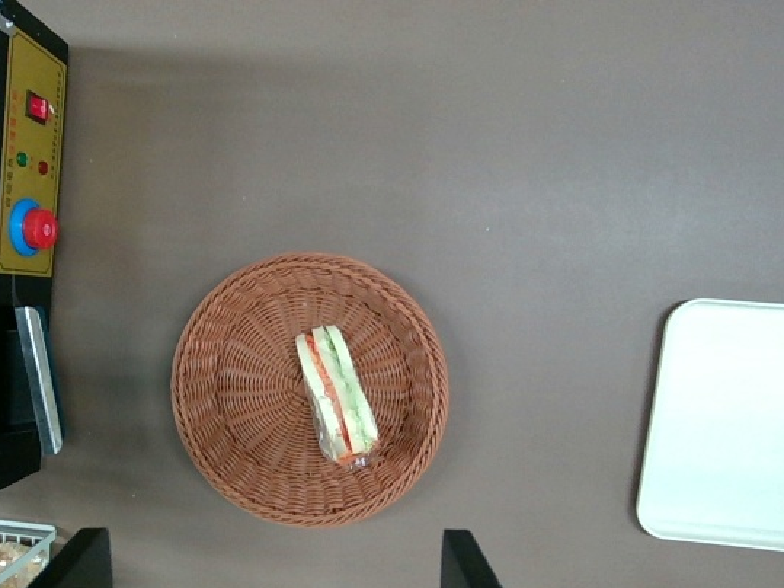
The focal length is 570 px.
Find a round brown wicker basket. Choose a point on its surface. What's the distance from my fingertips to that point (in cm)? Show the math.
Where the fingertips would meet: pixel (280, 537), depth ≈ 16.3 cm
Round brown wicker basket: pixel (232, 393), depth ≈ 64.6 cm
Ahead = object depth − fingertip depth = 64.6 − 16.3 = 48.3 cm
Right of the fingertips ≈ -9.1 cm
Down from the fingertips ≈ -1.1 cm
Straight-line distance = √(ahead² + right² + down²) = √(48.3² + (-9.1)² + (-1.1)²) = 49.2 cm
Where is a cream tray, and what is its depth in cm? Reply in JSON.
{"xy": [719, 422], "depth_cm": 60.0}
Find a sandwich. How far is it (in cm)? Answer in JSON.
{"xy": [338, 396], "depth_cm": 58.1}
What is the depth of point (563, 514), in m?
0.634
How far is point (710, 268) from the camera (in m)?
0.584
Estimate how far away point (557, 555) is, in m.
0.640
